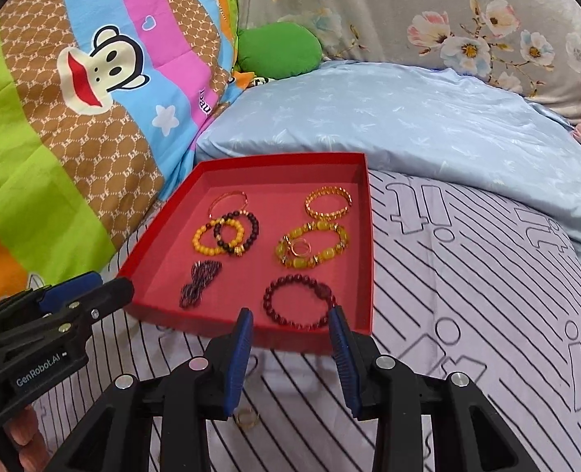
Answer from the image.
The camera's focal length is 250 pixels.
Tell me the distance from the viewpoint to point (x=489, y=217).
25.9 centimetres
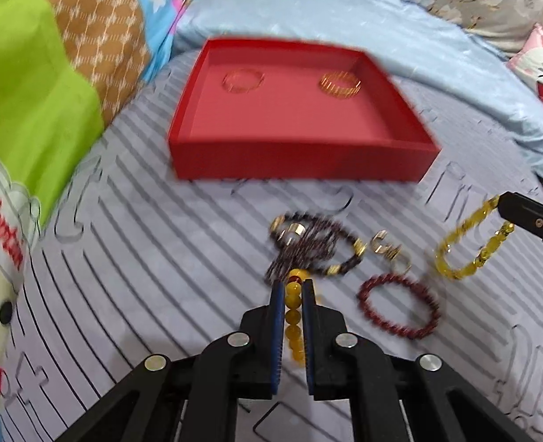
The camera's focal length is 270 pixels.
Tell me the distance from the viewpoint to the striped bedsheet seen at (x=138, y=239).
19.9 centimetres
